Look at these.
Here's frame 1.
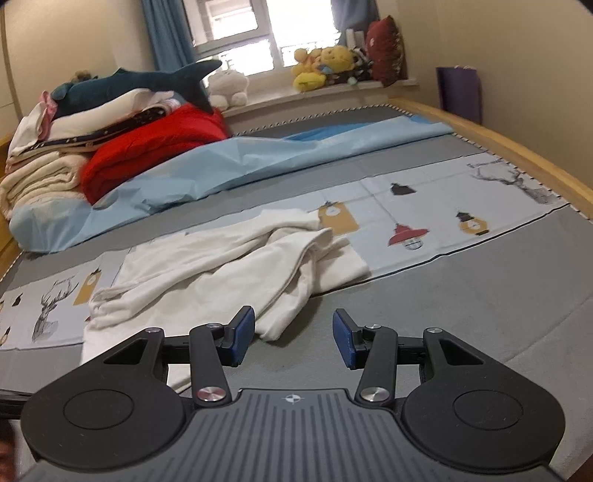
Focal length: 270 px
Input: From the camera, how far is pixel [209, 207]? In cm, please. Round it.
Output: around 71 centimeters
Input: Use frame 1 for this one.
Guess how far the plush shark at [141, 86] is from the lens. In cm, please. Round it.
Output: around 82 centimeters
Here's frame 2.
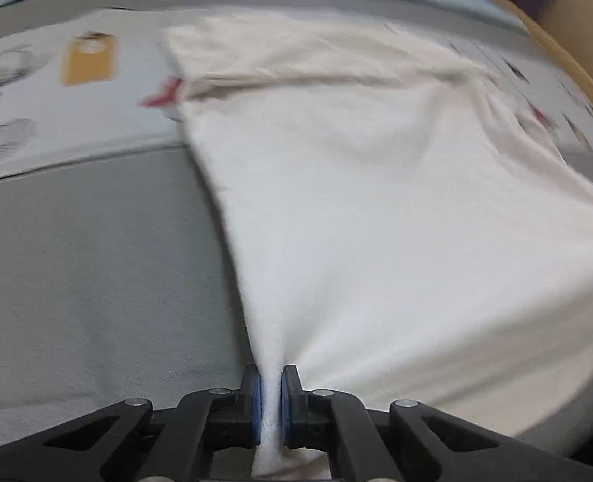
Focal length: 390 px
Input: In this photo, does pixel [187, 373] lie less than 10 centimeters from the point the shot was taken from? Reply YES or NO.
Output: NO
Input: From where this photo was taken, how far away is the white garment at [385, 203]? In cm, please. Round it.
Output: around 28 centimeters
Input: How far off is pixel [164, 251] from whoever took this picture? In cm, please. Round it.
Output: around 27 centimeters
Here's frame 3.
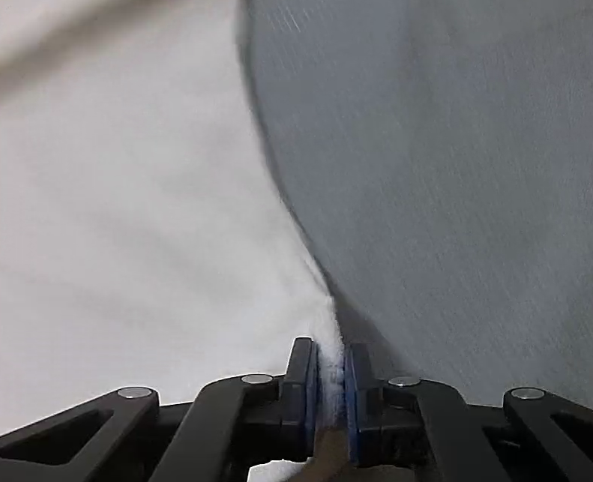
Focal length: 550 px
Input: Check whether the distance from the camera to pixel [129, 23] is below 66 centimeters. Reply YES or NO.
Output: YES
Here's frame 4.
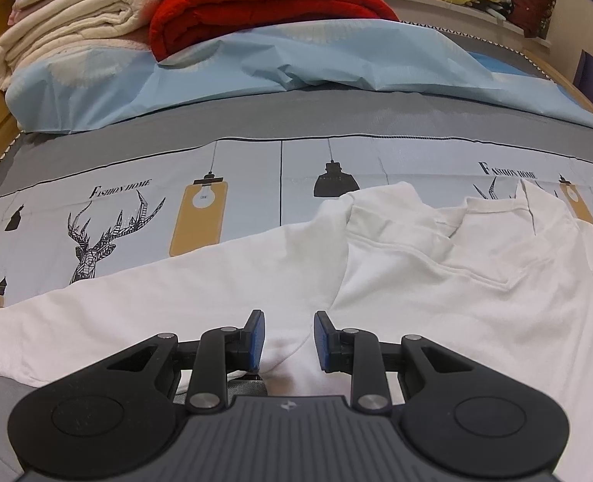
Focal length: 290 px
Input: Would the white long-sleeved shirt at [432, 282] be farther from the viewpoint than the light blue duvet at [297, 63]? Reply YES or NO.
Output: NO
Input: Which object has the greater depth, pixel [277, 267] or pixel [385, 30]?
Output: pixel [385, 30]
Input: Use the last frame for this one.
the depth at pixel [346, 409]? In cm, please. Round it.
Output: around 6 centimeters
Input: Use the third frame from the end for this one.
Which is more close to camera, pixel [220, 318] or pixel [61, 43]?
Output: pixel [220, 318]
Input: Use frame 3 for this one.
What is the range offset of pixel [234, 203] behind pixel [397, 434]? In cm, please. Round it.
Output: around 17 centimeters
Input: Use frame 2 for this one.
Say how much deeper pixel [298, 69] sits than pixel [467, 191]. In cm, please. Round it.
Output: around 5 centimeters
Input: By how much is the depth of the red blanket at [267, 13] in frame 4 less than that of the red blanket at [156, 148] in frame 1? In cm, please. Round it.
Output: 33 centimeters
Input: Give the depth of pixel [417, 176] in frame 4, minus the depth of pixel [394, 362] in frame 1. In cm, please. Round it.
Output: 28 centimeters
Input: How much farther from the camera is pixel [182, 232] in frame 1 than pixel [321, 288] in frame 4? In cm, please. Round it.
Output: 36 centimeters
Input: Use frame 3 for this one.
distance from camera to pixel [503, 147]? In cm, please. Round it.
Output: around 23 centimeters
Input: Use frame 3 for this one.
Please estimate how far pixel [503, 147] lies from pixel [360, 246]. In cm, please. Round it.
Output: around 8 centimeters
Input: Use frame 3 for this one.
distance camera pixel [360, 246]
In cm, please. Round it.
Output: around 24 centimeters
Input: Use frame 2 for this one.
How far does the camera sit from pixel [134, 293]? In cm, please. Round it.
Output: around 25 centimeters
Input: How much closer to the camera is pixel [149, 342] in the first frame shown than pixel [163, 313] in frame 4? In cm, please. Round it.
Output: 18 centimeters
